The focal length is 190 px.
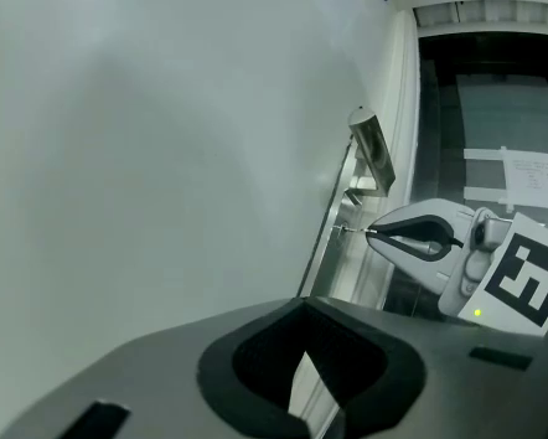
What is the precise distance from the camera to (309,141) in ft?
0.587

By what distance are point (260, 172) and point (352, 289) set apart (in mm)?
205

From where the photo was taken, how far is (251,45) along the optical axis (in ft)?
0.369

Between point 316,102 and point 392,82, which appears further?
point 392,82

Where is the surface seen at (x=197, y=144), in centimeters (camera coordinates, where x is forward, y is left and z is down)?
(10.9, 4.8, -4.6)

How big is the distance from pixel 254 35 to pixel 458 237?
256 millimetres

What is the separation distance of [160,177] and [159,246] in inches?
1.54

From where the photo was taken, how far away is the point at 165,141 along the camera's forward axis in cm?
9.6

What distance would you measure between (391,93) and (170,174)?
1.518ft

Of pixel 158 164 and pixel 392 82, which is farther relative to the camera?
pixel 392 82

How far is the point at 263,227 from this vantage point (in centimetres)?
15.7

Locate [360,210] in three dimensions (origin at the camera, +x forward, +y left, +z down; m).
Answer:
(0.255, -0.126, -0.013)

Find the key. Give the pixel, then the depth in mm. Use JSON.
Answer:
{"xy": [368, 231], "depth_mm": 194}

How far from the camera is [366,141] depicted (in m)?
0.144

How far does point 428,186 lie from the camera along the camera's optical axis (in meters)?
0.453

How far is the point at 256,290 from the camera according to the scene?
0.161m

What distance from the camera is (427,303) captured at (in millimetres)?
406

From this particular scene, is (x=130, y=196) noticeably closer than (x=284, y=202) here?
Yes
